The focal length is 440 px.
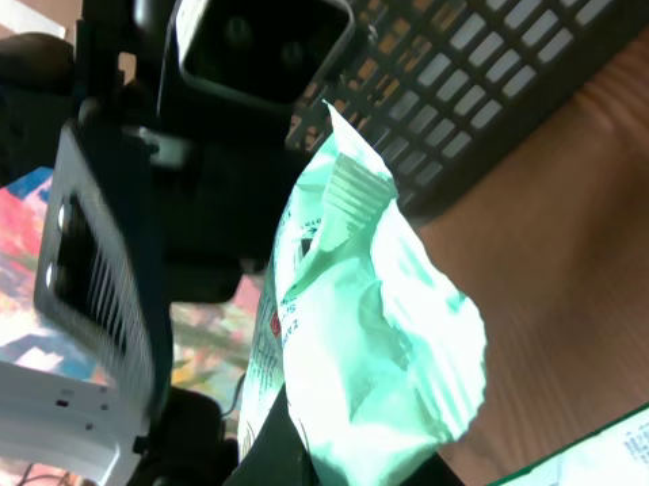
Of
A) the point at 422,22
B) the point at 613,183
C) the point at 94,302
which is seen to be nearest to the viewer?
the point at 94,302

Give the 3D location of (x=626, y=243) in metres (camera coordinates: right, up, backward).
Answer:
(0.193, 0.000, -0.276)

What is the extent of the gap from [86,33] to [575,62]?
36.3 centimetres

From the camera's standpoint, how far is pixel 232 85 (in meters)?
0.139

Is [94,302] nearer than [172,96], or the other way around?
[94,302]

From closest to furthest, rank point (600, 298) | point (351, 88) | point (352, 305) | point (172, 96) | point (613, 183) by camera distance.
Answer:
1. point (352, 305)
2. point (172, 96)
3. point (600, 298)
4. point (613, 183)
5. point (351, 88)

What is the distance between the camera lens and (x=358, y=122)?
15.20 inches

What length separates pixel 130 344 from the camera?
0.329 ft

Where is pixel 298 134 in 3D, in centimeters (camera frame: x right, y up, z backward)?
(-2.1, 8.8, -35.5)

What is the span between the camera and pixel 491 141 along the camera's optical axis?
1.312 feet

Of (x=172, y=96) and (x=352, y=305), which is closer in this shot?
(x=352, y=305)

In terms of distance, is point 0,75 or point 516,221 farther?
point 516,221

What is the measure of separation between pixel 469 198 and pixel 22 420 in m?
0.414

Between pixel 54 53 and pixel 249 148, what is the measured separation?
13.4 cm

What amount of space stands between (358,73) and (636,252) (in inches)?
9.32

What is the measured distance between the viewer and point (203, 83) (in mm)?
137

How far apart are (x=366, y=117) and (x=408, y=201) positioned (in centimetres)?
10.1

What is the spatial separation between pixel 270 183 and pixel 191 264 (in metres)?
0.043

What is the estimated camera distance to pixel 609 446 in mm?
228

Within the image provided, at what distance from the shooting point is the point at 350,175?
87mm

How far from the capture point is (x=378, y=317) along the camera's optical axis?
7.3 cm

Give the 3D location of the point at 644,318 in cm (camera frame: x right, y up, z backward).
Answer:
(18.2, -4.3, -24.5)

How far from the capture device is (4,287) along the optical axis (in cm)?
101.8
